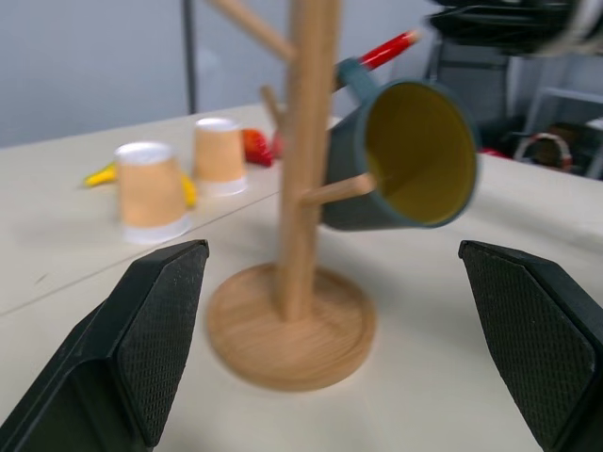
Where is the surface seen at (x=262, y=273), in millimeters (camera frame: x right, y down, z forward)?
(-33, 39, 311)

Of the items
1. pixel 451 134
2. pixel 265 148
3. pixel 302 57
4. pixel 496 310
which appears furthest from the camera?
pixel 265 148

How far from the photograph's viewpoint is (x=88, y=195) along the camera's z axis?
43.4 centimetres

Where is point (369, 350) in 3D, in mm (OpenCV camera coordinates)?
(49, 89, 267)

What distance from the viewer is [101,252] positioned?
347 millimetres

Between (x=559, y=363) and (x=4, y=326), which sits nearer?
(x=559, y=363)

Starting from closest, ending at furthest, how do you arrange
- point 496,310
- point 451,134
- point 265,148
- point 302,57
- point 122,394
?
1. point 122,394
2. point 496,310
3. point 302,57
4. point 451,134
5. point 265,148

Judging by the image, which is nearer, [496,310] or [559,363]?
[559,363]

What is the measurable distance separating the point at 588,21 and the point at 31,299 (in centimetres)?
47.5

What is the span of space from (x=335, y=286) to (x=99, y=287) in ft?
0.64

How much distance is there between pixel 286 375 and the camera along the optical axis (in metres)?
0.23

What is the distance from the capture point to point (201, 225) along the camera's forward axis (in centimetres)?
40.1

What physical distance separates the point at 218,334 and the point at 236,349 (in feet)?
0.06

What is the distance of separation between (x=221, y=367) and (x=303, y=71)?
19.0 centimetres

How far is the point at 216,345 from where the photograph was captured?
250 millimetres

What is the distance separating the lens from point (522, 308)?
2.92 inches

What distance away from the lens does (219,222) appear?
1.349 ft

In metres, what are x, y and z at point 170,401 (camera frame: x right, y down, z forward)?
(-0.026, 0.035, 0.074)

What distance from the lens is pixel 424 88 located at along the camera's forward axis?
0.724ft

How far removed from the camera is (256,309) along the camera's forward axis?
277mm

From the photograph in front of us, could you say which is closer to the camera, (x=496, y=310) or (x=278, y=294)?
(x=496, y=310)

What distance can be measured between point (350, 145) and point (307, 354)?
139mm

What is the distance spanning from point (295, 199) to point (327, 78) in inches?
2.76
